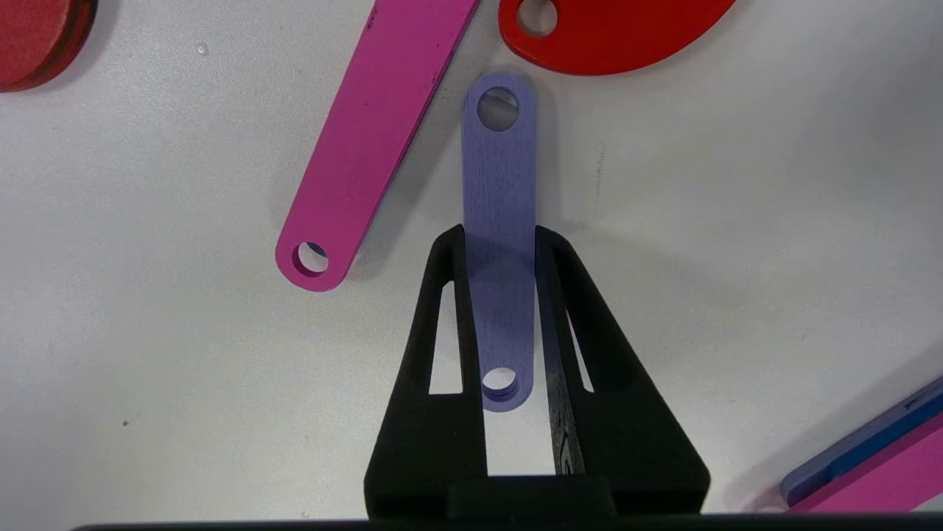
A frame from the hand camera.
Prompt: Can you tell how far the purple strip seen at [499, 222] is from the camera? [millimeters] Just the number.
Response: 115

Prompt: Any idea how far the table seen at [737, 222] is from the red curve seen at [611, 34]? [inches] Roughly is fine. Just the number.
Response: 2

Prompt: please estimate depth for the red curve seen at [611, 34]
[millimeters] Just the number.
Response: 106

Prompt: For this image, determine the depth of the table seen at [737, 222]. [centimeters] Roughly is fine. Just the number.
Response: 12

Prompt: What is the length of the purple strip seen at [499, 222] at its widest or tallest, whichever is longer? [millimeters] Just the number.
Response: 88

